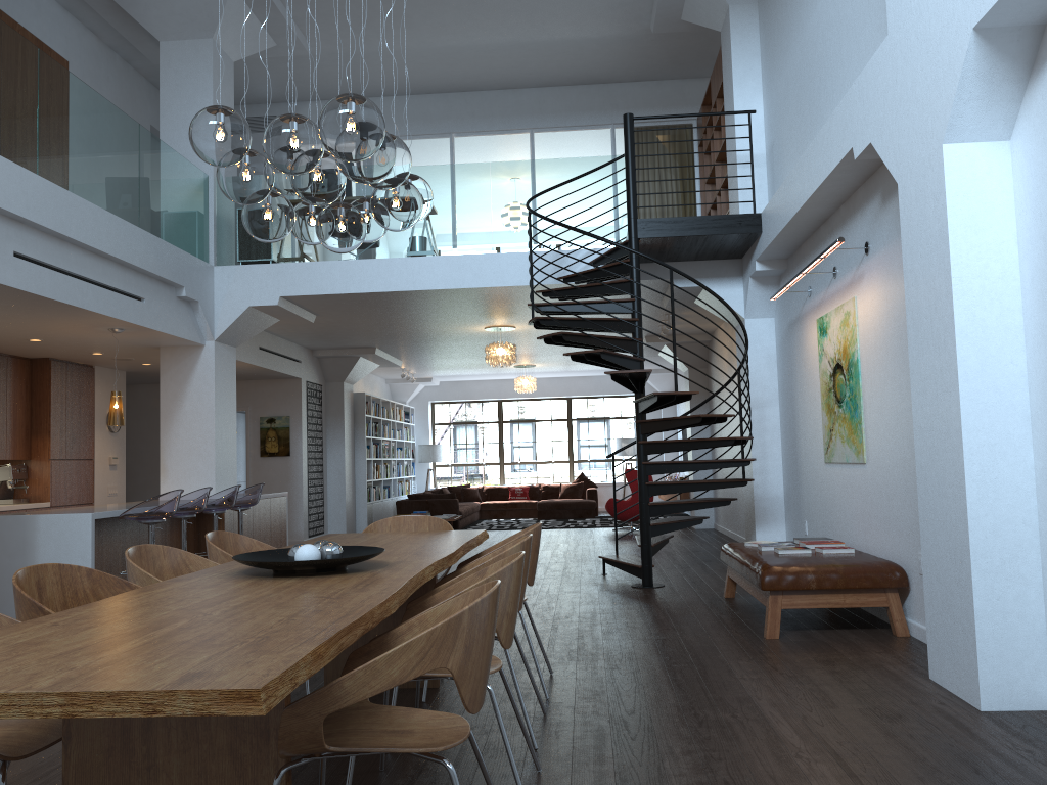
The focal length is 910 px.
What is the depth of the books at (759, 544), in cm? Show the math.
Opposite edges: (744, 543), (779, 543)
True size ≈ 27.3 cm
Apparent size = 779 − 744 = 35 px
Depth = focal length × true size ÷ apparent size = 910 × 27.3 ÷ 35 = 709.8 cm
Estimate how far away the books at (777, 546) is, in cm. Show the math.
Opposite edges: (758, 545), (796, 545)
True size ≈ 27.2 cm
Apparent size = 796 − 758 = 38 px
Depth = focal length × true size ÷ apparent size = 910 × 27.2 ÷ 38 = 651.4 cm
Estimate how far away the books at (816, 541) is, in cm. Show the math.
Opposite edges: (794, 541), (838, 541)
True size ≈ 33.4 cm
Apparent size = 838 − 794 = 44 px
Depth = focal length × true size ÷ apparent size = 910 × 33.4 ÷ 44 = 690.8 cm
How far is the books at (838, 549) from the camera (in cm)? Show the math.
Opposite edges: (817, 550), (855, 550)
True size ≈ 26.6 cm
Apparent size = 855 − 817 = 38 px
Depth = focal length × true size ÷ apparent size = 910 × 26.6 ÷ 38 = 637.0 cm
